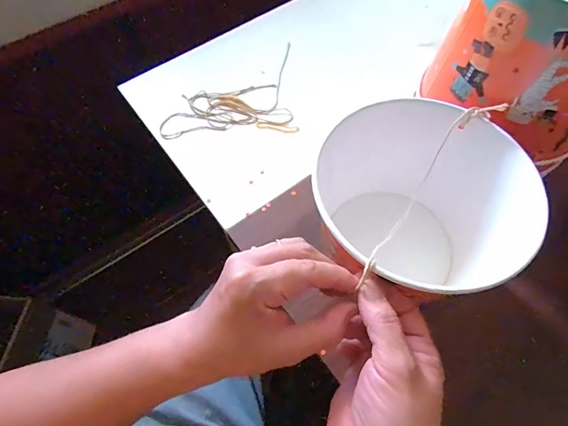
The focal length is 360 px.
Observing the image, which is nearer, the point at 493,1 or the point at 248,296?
the point at 248,296

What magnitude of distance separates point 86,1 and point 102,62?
0.131 m

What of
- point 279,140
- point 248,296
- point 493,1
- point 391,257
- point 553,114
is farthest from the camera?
point 279,140

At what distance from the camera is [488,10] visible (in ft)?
0.873

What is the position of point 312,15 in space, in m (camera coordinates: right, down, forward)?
(0.047, -0.326, 0.590)

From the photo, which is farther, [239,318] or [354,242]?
[354,242]

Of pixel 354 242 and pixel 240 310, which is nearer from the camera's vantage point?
pixel 240 310

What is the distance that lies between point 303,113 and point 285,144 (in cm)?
5.8

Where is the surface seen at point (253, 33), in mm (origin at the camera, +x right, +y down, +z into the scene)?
(-48, -282, 562)

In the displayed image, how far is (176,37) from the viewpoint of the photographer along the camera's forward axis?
0.856 meters

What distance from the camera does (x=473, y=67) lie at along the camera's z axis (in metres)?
0.294

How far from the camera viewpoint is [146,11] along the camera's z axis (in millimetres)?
777

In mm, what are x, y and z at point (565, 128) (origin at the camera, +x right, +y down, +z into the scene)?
(233, -70, 297)

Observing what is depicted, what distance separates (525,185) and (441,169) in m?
0.077

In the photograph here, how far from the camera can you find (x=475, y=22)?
0.922 ft

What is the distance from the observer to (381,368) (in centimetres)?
20.7

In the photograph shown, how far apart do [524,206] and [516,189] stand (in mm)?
17

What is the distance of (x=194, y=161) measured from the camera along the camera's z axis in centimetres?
44.8

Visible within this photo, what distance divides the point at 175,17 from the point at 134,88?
41.5 cm

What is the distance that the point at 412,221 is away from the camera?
0.398 meters

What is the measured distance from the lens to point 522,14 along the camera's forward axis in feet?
0.807

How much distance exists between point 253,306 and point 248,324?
0.043ft

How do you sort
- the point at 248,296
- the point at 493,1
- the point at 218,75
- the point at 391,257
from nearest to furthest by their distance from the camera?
the point at 248,296 < the point at 493,1 < the point at 391,257 < the point at 218,75
